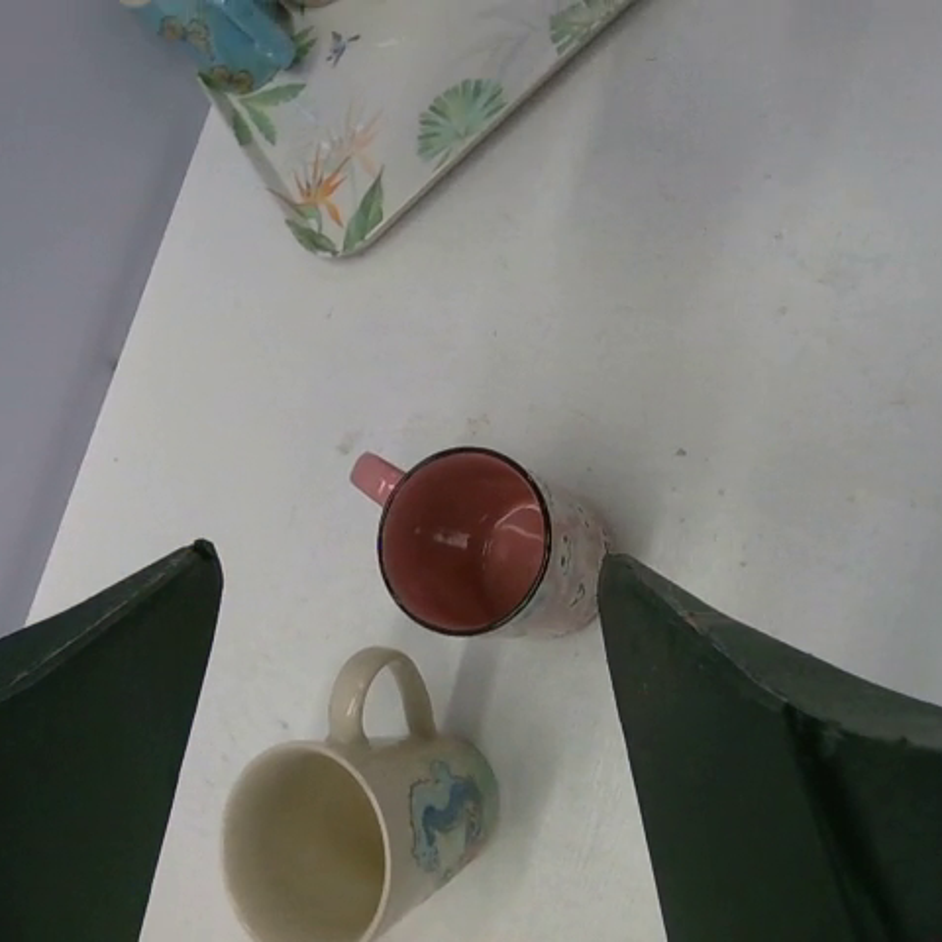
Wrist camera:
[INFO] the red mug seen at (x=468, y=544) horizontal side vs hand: Right.
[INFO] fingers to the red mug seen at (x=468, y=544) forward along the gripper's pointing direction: 16.8 centimetres.
